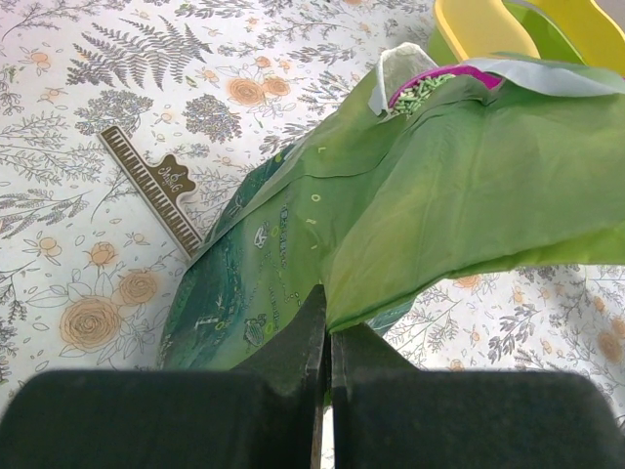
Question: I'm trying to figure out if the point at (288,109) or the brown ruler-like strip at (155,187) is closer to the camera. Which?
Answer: The brown ruler-like strip at (155,187).

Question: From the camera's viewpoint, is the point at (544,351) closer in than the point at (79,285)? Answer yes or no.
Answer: No.

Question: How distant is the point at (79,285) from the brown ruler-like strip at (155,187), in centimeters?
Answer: Approx. 10.1 cm.

